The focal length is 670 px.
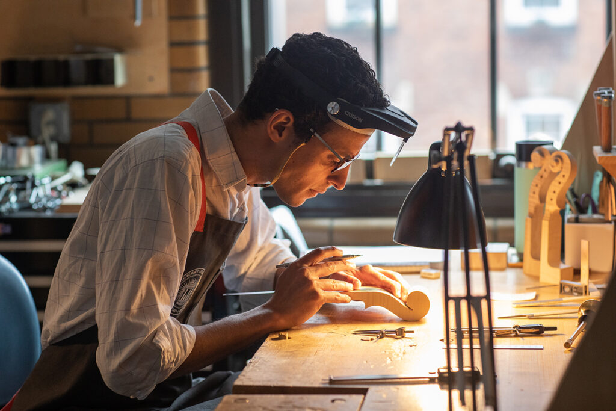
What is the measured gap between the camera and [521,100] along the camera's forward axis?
410 inches

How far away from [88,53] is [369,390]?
2292mm

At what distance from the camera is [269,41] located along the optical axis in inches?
118

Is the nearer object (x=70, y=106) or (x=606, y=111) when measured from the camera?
(x=606, y=111)

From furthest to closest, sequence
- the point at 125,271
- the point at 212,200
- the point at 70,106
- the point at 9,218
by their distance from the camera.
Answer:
the point at 70,106, the point at 9,218, the point at 212,200, the point at 125,271

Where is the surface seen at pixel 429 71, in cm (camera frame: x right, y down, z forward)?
(202, -223, 1107)

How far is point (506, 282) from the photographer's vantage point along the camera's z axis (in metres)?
1.60

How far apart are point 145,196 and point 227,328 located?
304 mm

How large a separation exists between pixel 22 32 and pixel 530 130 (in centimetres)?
585

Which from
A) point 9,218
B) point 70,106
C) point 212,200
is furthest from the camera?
point 70,106

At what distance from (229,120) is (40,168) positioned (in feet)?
5.18

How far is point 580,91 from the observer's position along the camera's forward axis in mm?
8539

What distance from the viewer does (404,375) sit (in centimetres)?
104

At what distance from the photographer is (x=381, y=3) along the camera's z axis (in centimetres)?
289

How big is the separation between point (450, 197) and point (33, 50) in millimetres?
2433

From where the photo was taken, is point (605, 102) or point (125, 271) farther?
point (605, 102)

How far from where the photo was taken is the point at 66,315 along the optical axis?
4.13 feet

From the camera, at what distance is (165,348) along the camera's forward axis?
3.65 feet

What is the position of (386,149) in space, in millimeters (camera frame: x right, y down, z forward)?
(357, -255, 3027)

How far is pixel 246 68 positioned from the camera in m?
2.89

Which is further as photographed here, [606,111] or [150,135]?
[606,111]

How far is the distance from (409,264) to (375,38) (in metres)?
1.46

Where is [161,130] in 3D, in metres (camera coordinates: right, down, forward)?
(-0.28, -0.14, 1.27)
